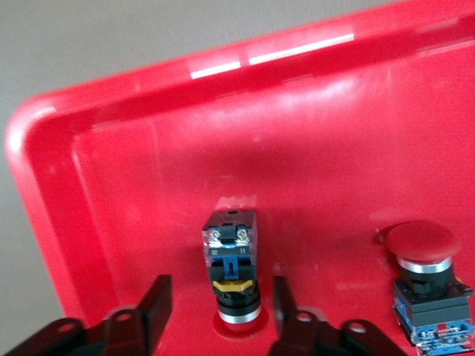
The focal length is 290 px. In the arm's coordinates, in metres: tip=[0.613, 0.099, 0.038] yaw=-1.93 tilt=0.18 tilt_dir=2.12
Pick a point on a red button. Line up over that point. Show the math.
Red button: at (231, 271)
Spot straight below the gripper: (224, 281)
Offset right in the picture ~ 0.004 m
Offset up in the picture ~ 0.006 m
Picture right, in the arm's axes = (cos(yaw), sin(yaw)) = (cos(-1.93), sin(-1.93)) = (-0.352, -0.936)
Picture up, in the arm's axes = (-sin(yaw), cos(yaw)) = (0.936, -0.352)
Move = offset right * picture right + offset up * picture up = 0.004 * (-0.352, -0.936) + 0.006 * (0.936, -0.352) = (0.004, -0.006) m
New position = tip + move = (0.613, 0.099) + (0.004, -0.006) = (0.617, 0.093) m
Length of the move = sqrt(0.004**2 + (-0.006)**2) = 0.007 m
Lined up before the move (within 0.02 m)? 0.007 < 0.02, so yes
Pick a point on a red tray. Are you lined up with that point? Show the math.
Red tray: at (44, 215)
Spot straight below the gripper: (224, 281)
Offset right in the picture ~ -0.114 m
Offset up in the picture ~ 0.038 m
Picture right, in the arm's axes = (cos(yaw), sin(yaw)) = (cos(-1.93), sin(-1.93)) = (-0.352, -0.936)
Picture up, in the arm's axes = (-sin(yaw), cos(yaw)) = (0.936, -0.352)
Move = offset right * picture right + offset up * picture up = -0.114 * (-0.352, -0.936) + 0.038 * (0.936, -0.352) = (0.076, 0.093) m
New position = tip + move = (0.613, 0.099) + (0.076, 0.093) = (0.689, 0.192) m
Length of the move = sqrt(0.076**2 + 0.093**2) = 0.120 m
Lined up (within 0.02 m)? 0.120 >= 0.02, so no
